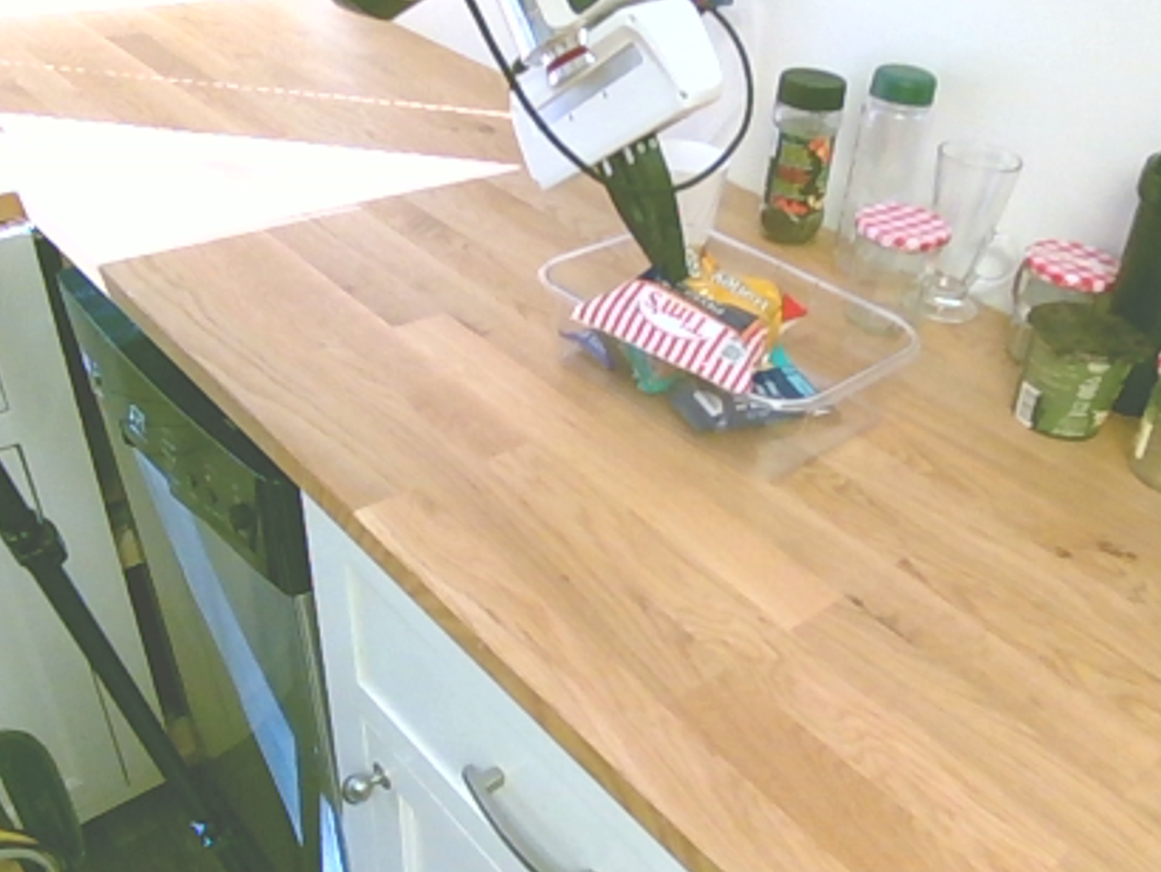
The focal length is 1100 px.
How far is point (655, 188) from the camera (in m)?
0.78
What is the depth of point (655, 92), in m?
0.71
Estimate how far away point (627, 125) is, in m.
0.74
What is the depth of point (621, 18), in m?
0.69
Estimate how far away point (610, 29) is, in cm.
70.6
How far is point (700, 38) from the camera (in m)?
0.70
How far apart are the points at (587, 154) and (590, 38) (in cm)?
8.8
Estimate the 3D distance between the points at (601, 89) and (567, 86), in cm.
4.0
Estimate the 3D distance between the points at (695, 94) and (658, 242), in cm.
11.4
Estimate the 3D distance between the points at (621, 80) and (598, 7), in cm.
4.9
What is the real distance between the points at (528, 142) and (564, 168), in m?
0.04
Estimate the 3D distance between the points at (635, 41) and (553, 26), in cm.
6.1
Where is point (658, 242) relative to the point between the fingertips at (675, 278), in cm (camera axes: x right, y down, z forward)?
-1.2, -2.2, -2.1
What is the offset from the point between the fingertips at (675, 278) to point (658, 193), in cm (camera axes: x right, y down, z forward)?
-1.2, -5.4, -2.7
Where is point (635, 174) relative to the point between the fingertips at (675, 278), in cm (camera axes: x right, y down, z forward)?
-2.8, -6.6, -3.5
